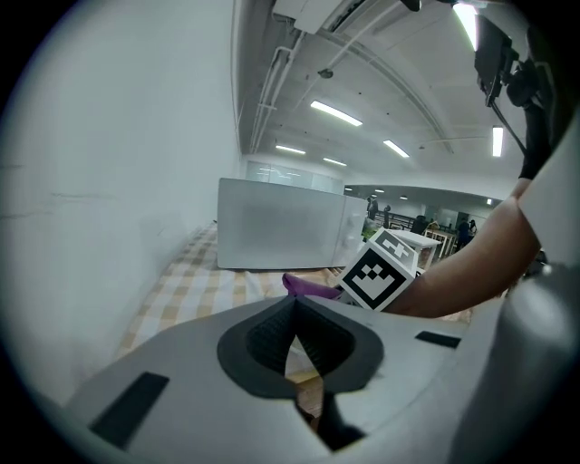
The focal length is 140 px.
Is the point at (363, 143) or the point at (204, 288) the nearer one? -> The point at (204, 288)
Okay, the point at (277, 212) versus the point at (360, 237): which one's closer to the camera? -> The point at (277, 212)
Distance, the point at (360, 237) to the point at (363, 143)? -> About 209.3 in
